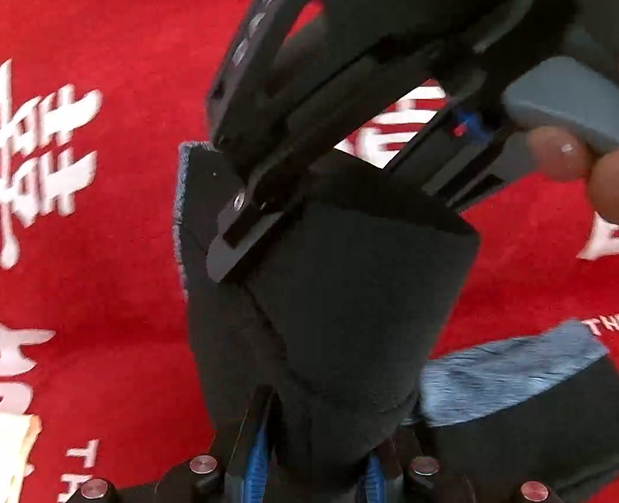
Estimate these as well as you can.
> What is the depth value of the surface at x=555, y=456 in inches?
7.6
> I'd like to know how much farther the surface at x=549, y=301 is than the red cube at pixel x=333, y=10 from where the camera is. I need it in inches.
Not in frame.
> Give me the range from the camera to the surface at x=115, y=203. I need it in inches.
11.8
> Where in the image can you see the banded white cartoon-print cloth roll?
Not visible.
